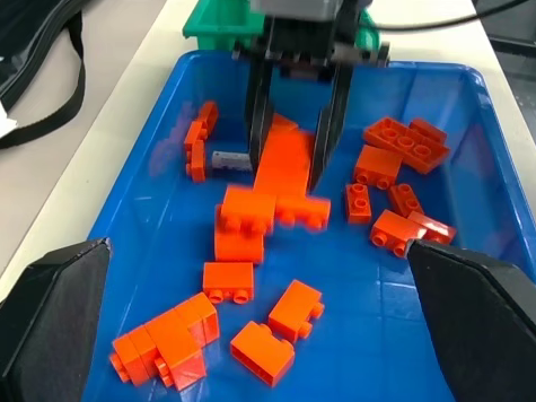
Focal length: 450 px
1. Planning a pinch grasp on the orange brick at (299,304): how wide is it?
The true width of the orange brick at (299,304) is 2.0 centimeters.
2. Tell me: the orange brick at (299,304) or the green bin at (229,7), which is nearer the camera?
Of the orange brick at (299,304) and the green bin at (229,7), the one in front from the camera's view is the orange brick.
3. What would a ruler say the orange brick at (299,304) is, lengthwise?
The span of the orange brick at (299,304) along its longest direction is 3.2 centimeters.
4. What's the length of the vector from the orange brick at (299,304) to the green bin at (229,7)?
A straight line from the orange brick at (299,304) to the green bin at (229,7) would be 31.8 centimeters long.
